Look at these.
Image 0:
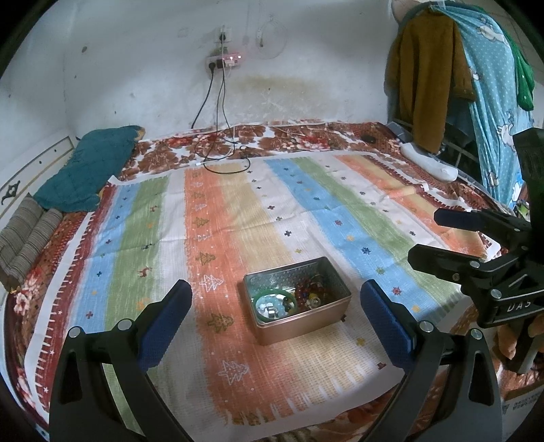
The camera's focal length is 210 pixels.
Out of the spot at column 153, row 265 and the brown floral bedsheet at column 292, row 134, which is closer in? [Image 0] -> the spot at column 153, row 265
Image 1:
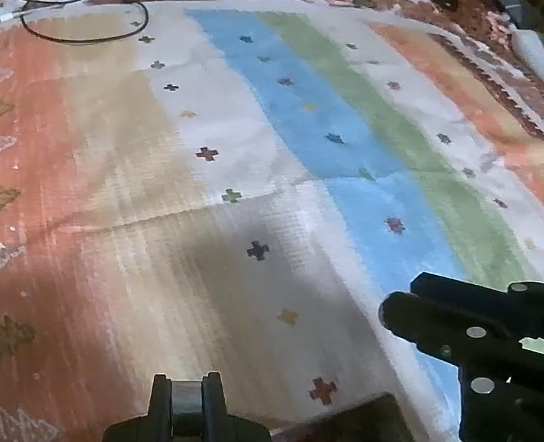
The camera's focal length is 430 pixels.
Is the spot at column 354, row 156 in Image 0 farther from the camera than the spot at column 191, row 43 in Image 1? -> yes
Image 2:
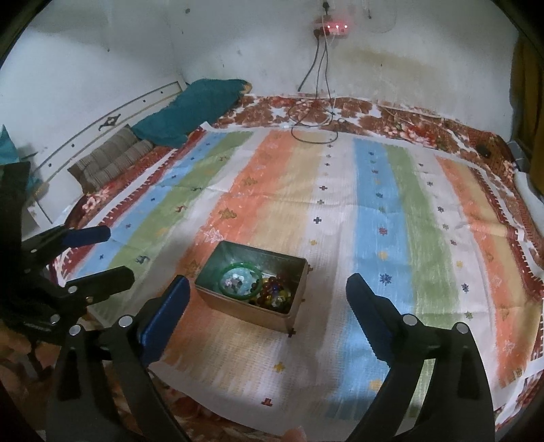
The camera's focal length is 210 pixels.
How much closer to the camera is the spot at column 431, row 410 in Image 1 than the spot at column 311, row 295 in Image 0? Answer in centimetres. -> 7.4 cm
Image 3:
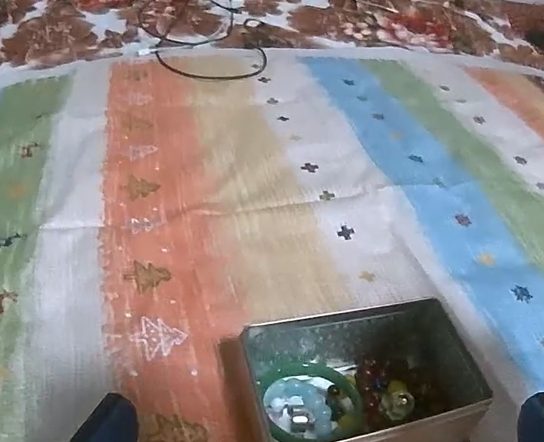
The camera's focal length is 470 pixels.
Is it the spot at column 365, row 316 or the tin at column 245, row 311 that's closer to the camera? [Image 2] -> the spot at column 365, row 316
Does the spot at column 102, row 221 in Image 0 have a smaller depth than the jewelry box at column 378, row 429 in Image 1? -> no
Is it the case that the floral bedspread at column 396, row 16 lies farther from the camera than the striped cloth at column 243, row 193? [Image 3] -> yes
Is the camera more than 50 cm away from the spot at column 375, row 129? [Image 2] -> yes
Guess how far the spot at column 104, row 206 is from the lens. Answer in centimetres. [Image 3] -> 45.4 cm
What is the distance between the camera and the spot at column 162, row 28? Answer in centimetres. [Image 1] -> 54.0 cm
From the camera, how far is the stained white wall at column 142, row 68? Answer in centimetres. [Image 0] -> 67.5 cm
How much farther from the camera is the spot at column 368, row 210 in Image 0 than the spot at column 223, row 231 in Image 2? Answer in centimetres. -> 15.4 cm
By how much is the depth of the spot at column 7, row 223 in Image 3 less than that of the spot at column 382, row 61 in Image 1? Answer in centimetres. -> 21.5 cm
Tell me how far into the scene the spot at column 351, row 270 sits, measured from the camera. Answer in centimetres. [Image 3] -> 41.9 cm
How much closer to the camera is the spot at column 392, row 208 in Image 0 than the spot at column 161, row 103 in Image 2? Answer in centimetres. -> 38.3 cm
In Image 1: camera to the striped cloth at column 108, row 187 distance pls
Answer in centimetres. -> 33.4 cm
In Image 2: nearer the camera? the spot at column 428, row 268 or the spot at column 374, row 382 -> the spot at column 374, row 382
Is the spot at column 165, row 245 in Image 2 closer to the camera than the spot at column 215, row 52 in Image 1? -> yes
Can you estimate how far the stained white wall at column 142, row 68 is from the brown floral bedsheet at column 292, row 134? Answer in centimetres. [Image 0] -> 90.6 cm
